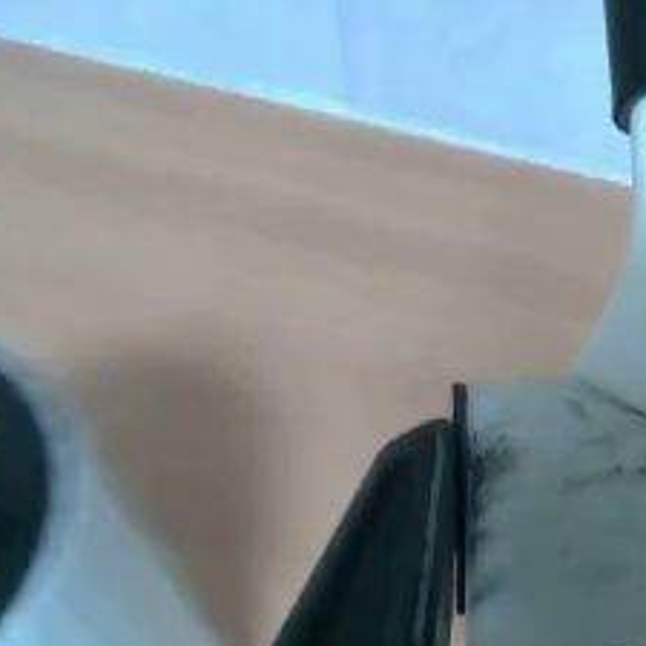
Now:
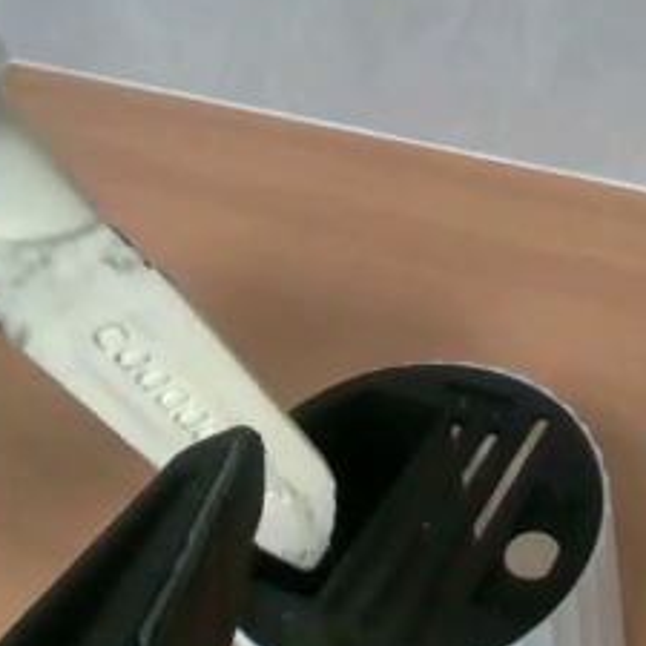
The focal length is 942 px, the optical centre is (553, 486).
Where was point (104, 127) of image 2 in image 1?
out of view
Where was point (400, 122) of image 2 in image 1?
[8, 10]
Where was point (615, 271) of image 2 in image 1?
[275, 199]
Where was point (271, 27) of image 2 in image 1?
out of view
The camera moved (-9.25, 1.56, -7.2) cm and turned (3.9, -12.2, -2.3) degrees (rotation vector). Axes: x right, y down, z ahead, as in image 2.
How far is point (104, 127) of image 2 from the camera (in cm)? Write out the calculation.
In image 1: out of view, so can't triangulate
Estimated depth ≈ 93.9 cm
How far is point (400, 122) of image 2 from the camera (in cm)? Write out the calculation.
In image 1: (8, 10)
Lens distortion: too large to triangulate
Estimated depth ≈ 84.0 cm
